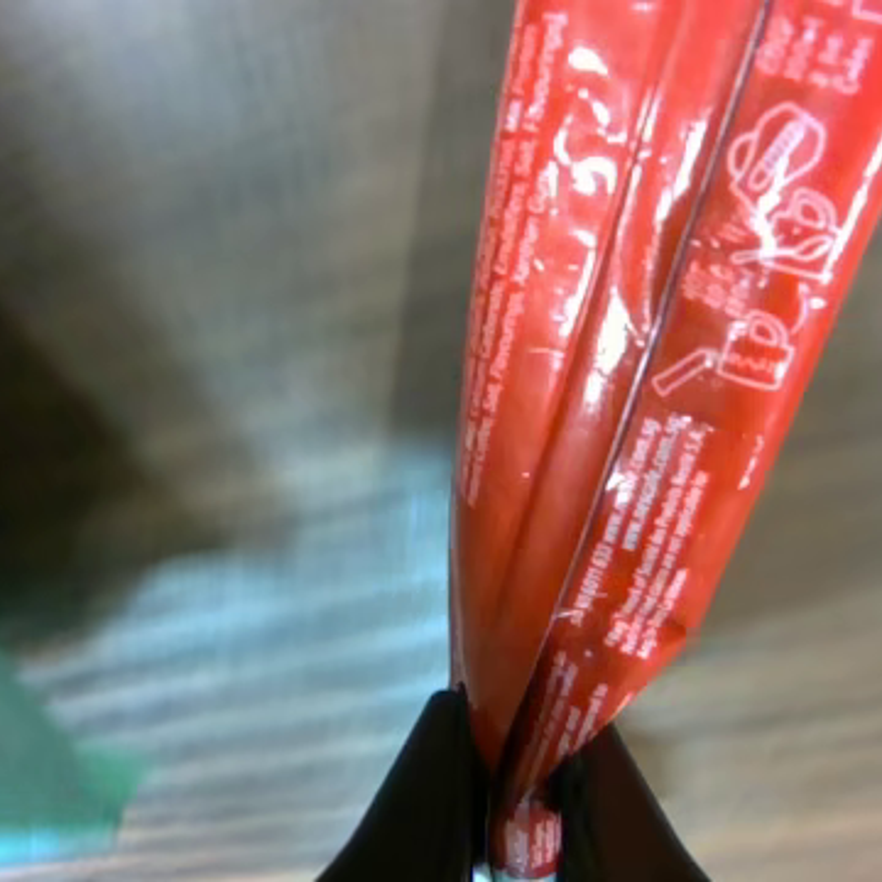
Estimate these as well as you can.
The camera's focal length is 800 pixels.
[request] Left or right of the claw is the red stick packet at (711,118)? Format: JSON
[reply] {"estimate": "right"}
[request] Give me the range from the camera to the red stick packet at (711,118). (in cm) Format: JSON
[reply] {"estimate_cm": 5.8}
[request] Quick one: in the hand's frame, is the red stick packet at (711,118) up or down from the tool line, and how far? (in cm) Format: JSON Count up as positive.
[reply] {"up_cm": 6.8}
